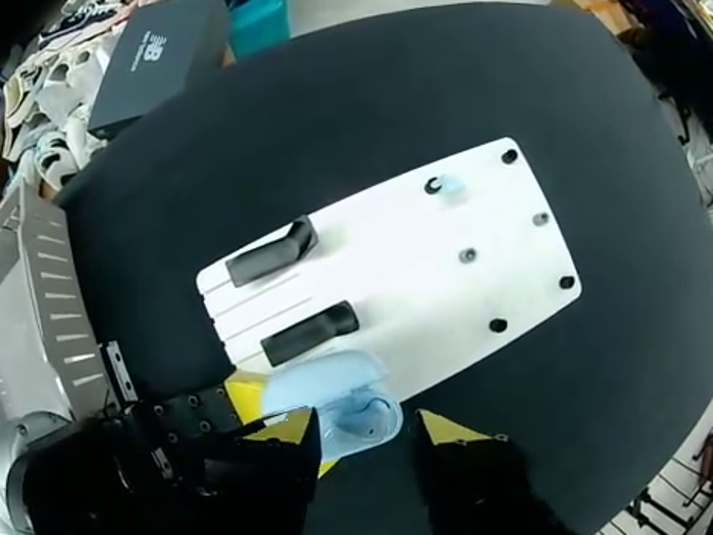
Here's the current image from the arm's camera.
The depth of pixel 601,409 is 0.243 meters.
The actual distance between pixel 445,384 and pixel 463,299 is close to 0.071 meters.
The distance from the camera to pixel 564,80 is 0.273 meters.
